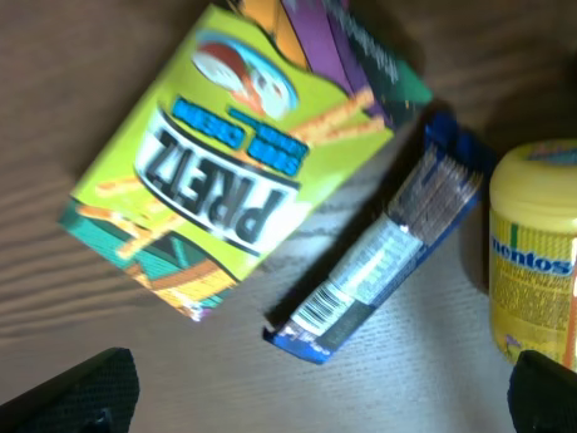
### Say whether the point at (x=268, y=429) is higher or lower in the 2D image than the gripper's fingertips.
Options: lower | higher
lower

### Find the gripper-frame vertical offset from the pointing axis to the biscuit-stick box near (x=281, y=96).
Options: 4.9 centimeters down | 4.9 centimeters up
4.9 centimeters up

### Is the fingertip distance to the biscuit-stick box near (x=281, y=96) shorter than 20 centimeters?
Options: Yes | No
Yes

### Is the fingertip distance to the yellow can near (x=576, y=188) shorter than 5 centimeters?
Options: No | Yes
No

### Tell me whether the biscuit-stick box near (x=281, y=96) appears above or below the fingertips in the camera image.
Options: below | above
above

